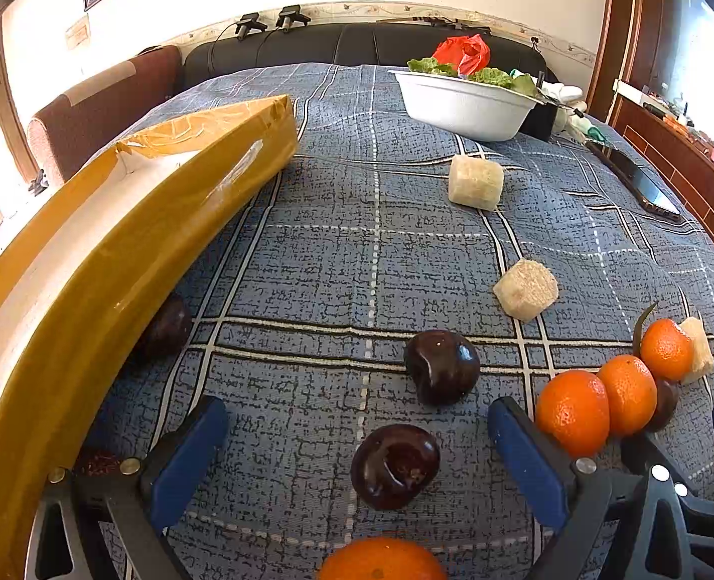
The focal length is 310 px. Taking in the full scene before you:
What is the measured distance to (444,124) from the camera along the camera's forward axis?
0.230 metres

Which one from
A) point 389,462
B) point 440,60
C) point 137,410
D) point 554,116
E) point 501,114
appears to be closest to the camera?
point 389,462

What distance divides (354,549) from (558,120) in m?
0.446

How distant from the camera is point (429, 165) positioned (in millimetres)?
222

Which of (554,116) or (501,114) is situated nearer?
(501,114)

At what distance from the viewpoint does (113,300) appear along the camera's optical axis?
0.084m

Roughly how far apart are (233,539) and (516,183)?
25.6 centimetres

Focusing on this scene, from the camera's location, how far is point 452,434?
0.334 ft

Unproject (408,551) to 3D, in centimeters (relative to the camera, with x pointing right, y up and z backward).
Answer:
(1.4, -7.1, -6.1)

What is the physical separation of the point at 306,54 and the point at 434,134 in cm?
128.9

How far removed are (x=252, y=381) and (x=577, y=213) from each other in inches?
8.69

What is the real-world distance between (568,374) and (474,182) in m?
0.126

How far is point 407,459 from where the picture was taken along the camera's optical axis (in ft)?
0.252

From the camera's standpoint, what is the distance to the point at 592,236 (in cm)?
16.3

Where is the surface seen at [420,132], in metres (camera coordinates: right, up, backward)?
(0.052, 0.129, -0.226)

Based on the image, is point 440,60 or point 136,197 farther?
point 440,60

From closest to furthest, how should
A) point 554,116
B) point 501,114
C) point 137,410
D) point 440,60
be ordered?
point 137,410
point 501,114
point 554,116
point 440,60

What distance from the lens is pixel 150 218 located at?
0.312 ft

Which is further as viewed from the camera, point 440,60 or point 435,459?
point 440,60

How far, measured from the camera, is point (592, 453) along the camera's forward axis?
7.4 centimetres

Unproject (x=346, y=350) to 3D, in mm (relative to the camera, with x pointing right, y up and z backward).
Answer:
(-4, -25, -125)

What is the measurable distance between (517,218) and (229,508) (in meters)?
0.227

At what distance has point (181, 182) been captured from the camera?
0.106 m
